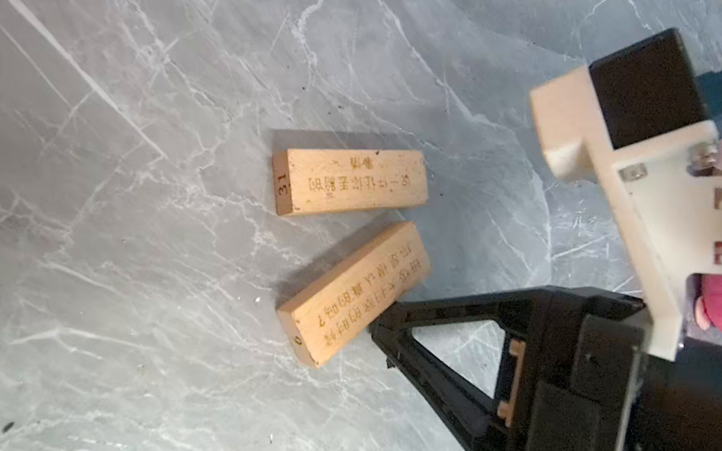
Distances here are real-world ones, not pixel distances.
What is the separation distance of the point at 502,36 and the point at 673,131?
0.552 feet

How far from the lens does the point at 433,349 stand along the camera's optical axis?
24.7 cm

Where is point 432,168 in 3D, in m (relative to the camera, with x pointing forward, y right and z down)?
(0.256, 0.036, -0.028)

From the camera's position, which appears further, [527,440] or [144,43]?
[144,43]

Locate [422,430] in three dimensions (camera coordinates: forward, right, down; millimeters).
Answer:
(239, 29, 94)

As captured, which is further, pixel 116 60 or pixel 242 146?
pixel 242 146

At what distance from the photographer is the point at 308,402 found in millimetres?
202

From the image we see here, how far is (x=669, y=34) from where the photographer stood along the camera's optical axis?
15.5cm

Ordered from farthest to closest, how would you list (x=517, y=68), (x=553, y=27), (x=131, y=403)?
(x=553, y=27) > (x=517, y=68) > (x=131, y=403)

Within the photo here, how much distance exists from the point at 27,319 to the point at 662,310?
0.637 feet

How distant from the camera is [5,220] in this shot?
14.1 centimetres

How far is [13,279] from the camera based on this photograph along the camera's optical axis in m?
0.14

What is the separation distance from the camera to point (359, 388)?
0.715 feet

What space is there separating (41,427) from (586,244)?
32.1 cm

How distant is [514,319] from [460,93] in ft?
0.47

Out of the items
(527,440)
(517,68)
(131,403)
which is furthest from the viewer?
(517,68)

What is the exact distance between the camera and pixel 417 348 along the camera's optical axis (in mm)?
212

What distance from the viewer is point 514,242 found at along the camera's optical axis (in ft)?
0.95

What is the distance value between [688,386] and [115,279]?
0.18 meters

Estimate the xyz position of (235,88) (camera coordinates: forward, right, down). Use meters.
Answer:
(0.192, -0.053, -0.053)

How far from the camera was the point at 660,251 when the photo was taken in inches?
6.35

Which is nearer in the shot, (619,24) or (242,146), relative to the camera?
(242,146)

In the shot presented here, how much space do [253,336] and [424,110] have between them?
0.14m
